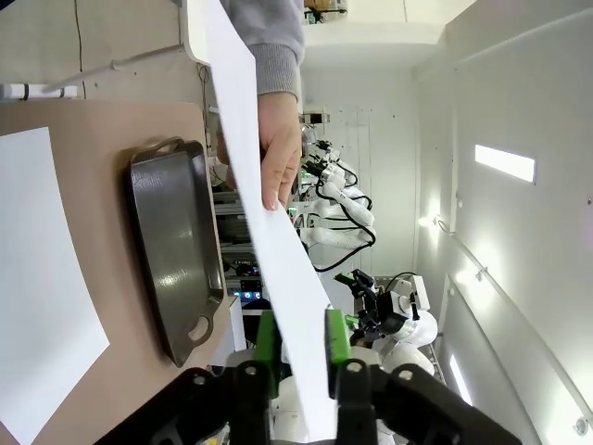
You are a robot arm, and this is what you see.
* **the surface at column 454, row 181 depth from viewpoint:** 373.2 centimeters.
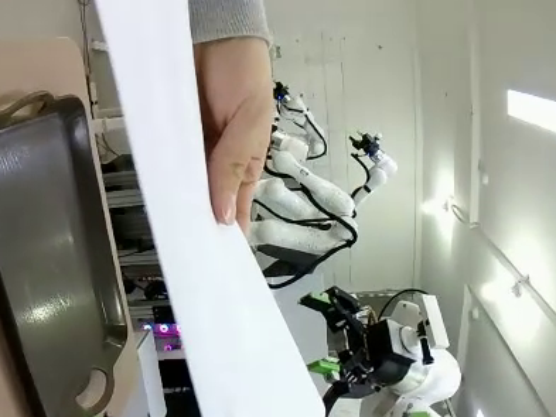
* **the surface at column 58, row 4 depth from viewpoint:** 256.7 centimeters.
